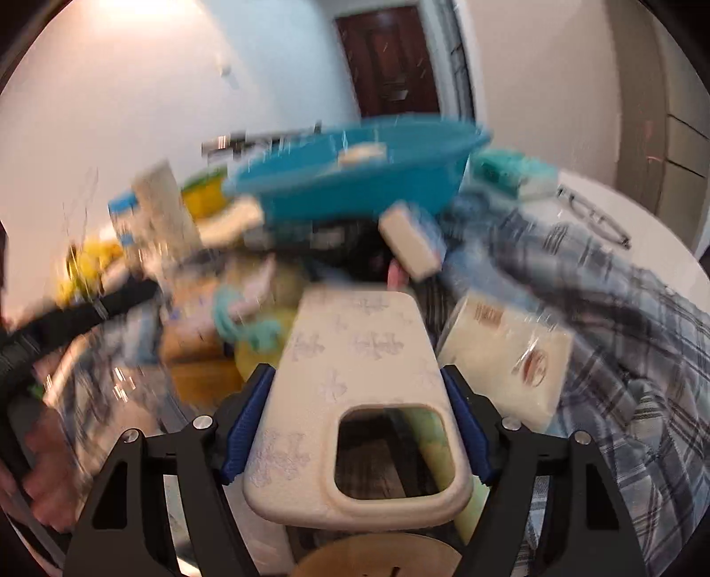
Operator: Say the depth of the beige phone case at column 350, row 337. Measure in millimeters.
Robot: Roughly 126 millimeters.
Operator: Say which is nearer to the lens: the tissue pack at column 506, row 355 or the spot at pixel column 376, row 114.
Robot: It's the tissue pack at column 506, row 355.
Operator: What's the range from the camera to the spot at pixel column 202, row 124 (millimeters)?
Robot: I'd say 863 millimeters.
Operator: How far back from the lens is the spot at pixel column 367, row 397 (millimeters)?
Robot: 97 millimeters.
Operator: the depth at the spot at pixel column 384, row 73 (millimeters)?
Robot: Maybe 2767 millimeters.
